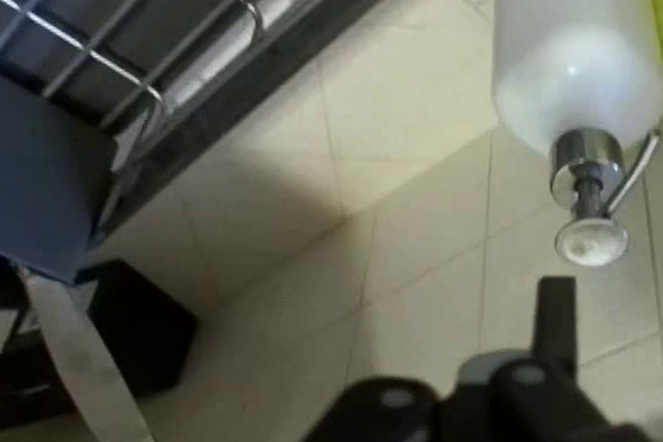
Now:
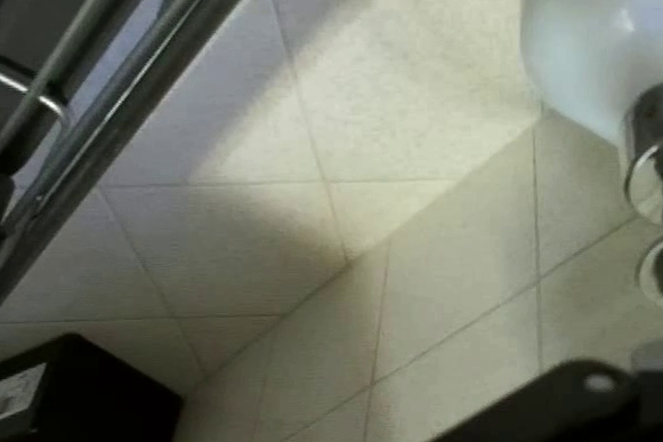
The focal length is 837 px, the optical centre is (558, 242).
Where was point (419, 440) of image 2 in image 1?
[396, 347]
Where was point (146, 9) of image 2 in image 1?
[231, 40]
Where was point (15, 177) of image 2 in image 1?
[118, 139]
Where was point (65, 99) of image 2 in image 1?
[162, 90]
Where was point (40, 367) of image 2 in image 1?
[93, 282]
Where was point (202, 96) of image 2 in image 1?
hidden
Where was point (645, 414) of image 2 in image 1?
on the gripper
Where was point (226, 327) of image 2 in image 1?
[241, 263]
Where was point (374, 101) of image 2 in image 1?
[377, 102]
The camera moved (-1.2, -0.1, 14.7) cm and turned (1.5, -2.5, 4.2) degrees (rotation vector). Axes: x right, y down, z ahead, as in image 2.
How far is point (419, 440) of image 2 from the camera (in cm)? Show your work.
Match in image 1: (396, 347)
Lens distortion: small
Without the rotation = (396, 347) rotated by (-1.5, 2.5, -4.2) degrees = (442, 379)
Shift in y = 379 − 440 = -61 px
Pixels from centre = 379 − 242 = 137 px
Depth = (focal length × move down − pixels from centre × move ahead) / shift = (837 × (-0.1) − 137 × 14.7) / (-61) = (-83.7 − 2013.9) / (-61) = -2097.6 / (-61) = 34.4 cm
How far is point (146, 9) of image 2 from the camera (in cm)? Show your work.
Match in image 1: (231, 40)
Lens distortion: small
Without the rotation = (231, 40) rotated by (-1.5, 2.5, -4.2) degrees = (261, 89)
Shift in x = 261 − 146 = 115 px
Pixels from centre = 261 − 558 = -297 px
Depth = (focal length × move right − pixels from centre × move ahead) / shift = (837 × (-1.2) − (-297) × 14.7) / 115 = (-1004.4 − (-4365.9)) / 115 = 3361.5 / 115 = 29.2 cm
